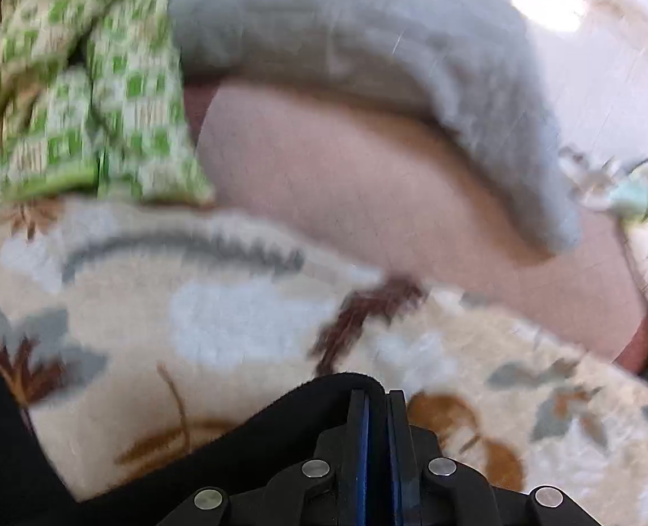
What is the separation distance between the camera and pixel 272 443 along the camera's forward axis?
0.107 m

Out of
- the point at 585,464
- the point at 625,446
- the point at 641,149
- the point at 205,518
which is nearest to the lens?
the point at 205,518

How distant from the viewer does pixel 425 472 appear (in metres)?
0.067

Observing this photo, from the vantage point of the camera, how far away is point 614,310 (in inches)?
12.56

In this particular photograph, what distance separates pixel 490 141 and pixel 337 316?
0.214 m

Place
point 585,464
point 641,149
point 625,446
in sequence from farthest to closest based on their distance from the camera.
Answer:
point 641,149, point 625,446, point 585,464

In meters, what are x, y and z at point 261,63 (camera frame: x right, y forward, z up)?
(-0.075, 0.337, 0.221)

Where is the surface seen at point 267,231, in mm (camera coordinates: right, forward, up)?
(-59, 364, 33)

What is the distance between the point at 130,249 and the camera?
272 millimetres

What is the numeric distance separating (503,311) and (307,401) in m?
0.308

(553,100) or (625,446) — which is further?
(553,100)

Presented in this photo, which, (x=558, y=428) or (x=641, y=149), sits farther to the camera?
(x=641, y=149)

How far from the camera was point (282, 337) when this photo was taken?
246mm

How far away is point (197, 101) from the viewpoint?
0.379m

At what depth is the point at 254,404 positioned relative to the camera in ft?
0.640

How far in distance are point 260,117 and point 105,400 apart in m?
0.321

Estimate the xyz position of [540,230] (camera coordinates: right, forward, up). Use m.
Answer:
(0.214, 0.301, 0.039)

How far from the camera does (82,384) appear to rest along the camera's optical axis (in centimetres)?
16.7

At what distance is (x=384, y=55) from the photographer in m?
0.278

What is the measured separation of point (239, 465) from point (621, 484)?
13.02 inches

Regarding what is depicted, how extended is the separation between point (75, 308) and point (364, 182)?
293 millimetres

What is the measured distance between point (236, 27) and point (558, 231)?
40.0cm

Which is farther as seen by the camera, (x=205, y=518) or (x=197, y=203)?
(x=197, y=203)
